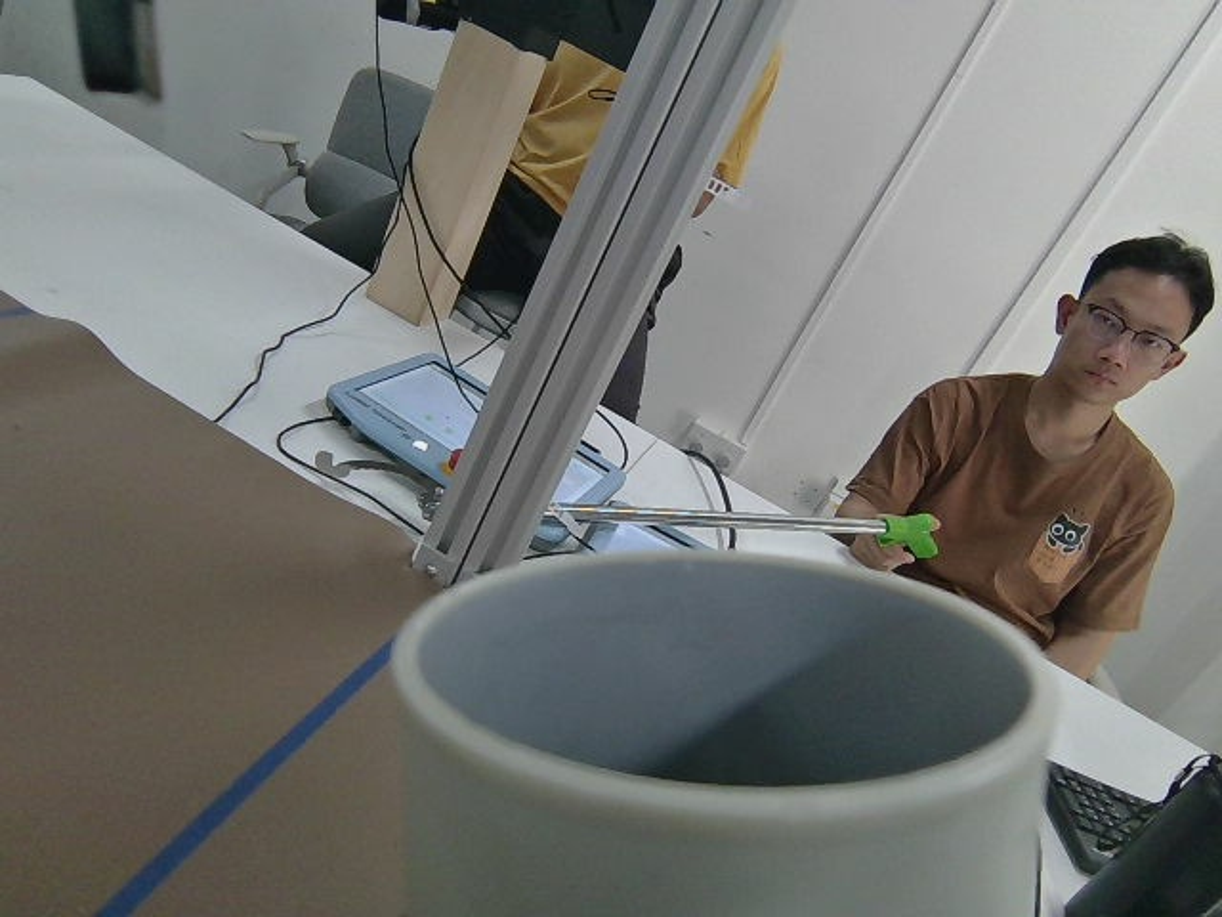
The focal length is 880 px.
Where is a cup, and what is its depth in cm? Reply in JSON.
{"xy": [676, 734], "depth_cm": 15.5}
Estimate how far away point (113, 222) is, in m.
1.114
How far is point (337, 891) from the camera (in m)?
0.390
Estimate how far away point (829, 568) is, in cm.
14.6
